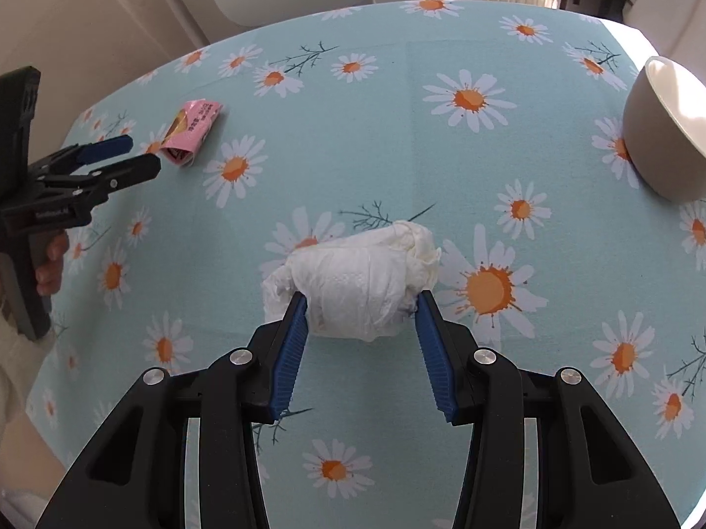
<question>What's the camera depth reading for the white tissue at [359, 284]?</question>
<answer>The depth is 4.4 in.</answer>
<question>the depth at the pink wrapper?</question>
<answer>Around 8.5 in.</answer>
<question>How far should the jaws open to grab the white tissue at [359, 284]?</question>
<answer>I'd put it at 1.8 in.</answer>
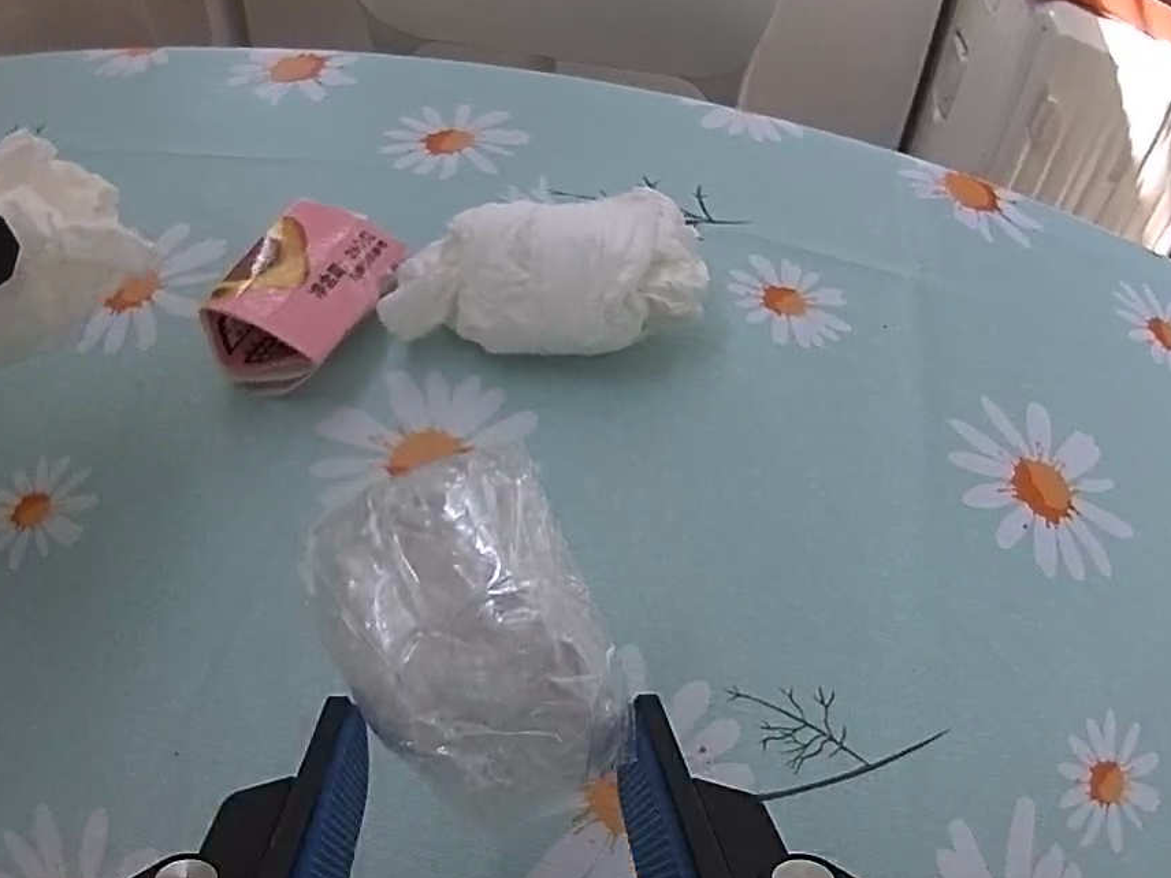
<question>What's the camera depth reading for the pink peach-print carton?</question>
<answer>The depth is 9.2 in.</answer>
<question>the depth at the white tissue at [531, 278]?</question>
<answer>Around 8.4 in.</answer>
